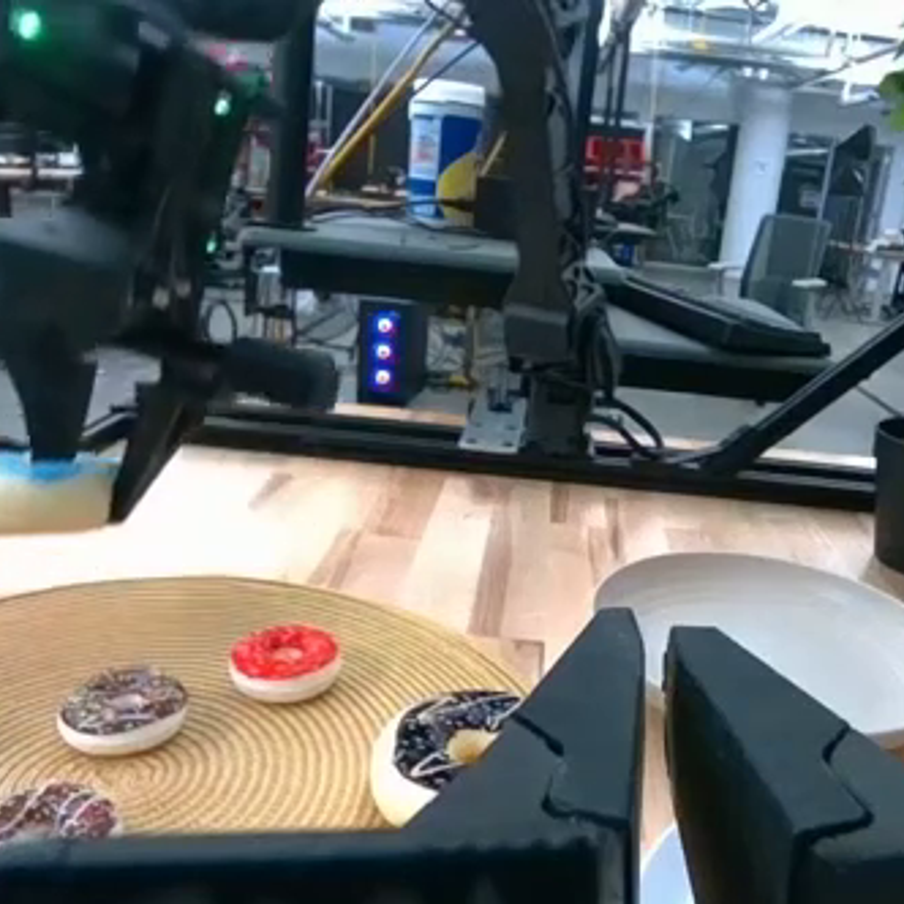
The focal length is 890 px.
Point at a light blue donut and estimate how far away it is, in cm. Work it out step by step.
Pixel: (14, 488)
Endpoints: (17, 453), (17, 532)
Apparent span = 532 - 453 = 79 px
Real span ≈ 3.6 cm
Depth = focal length * real span / apparent span = 890 * 3.6 / 79 = 40.6 cm
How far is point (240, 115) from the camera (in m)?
0.386
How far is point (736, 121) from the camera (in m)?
4.469
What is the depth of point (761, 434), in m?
0.862
